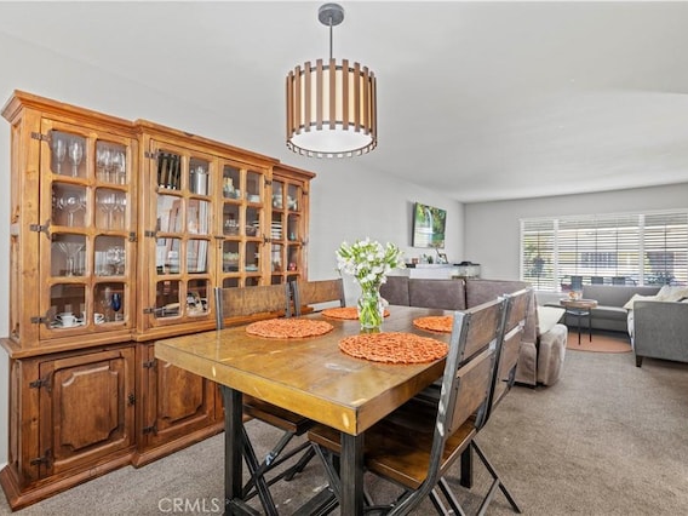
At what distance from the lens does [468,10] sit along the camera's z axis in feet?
6.07

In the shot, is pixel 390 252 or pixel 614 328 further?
pixel 614 328

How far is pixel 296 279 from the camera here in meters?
3.37

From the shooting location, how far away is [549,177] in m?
5.64

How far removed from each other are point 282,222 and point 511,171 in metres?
3.67

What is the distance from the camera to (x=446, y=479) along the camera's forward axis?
2.08 meters

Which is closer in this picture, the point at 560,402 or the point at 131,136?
the point at 131,136

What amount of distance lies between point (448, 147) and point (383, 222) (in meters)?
1.51

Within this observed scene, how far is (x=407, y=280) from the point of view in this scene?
4270 millimetres

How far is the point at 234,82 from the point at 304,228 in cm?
134

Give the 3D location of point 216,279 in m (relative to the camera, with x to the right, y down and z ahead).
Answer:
(-0.89, 0.15, 2.53)

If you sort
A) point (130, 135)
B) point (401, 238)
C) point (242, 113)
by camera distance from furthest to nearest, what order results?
point (401, 238) > point (242, 113) > point (130, 135)

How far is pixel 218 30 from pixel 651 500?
131 inches

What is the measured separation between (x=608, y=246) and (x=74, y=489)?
819 cm

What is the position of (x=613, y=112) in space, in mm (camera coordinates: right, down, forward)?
(2266, -1229, 3170)

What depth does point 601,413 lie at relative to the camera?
296 cm

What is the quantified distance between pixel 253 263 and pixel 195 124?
123 cm

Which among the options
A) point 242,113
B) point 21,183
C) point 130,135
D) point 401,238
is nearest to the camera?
point 21,183

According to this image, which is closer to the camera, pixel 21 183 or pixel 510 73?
pixel 21 183

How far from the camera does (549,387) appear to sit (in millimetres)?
3525

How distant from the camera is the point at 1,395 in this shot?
1.96m

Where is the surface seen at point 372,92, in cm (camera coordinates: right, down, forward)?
(13, -79, 177)

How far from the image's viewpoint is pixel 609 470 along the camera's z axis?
7.08 ft
